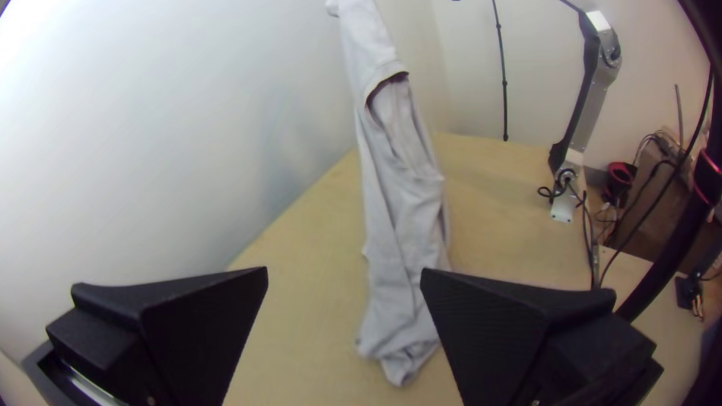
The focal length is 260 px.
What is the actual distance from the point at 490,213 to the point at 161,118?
80.7 cm

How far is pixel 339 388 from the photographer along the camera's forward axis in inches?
12.81

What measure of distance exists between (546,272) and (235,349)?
0.497m

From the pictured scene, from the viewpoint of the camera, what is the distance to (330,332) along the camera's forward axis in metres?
0.408

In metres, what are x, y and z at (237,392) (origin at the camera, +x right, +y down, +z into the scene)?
(-0.209, 0.333, 0.331)

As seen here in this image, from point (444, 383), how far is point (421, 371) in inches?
1.61

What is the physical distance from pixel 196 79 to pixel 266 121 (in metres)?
0.263

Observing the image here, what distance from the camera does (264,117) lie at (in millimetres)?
736

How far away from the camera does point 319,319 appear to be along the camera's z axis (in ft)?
1.424

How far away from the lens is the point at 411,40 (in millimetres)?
1328

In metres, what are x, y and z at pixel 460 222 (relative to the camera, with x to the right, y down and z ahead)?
(0.214, 0.041, 0.534)

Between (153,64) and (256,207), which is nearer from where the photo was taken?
(153,64)

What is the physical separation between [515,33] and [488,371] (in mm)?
1978

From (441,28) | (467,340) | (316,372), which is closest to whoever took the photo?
(467,340)

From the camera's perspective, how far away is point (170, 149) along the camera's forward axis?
52.4cm

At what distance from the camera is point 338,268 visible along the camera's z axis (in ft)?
1.697

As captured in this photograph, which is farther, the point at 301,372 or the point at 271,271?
the point at 271,271

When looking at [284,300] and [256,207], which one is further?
[256,207]

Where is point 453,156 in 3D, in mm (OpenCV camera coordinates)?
(275, -138, 735)

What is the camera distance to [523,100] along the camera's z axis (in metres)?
1.558

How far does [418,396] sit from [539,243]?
1.184 ft

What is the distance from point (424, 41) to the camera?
57.21 inches

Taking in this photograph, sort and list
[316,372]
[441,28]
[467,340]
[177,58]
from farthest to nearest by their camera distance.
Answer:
[441,28] → [177,58] → [316,372] → [467,340]
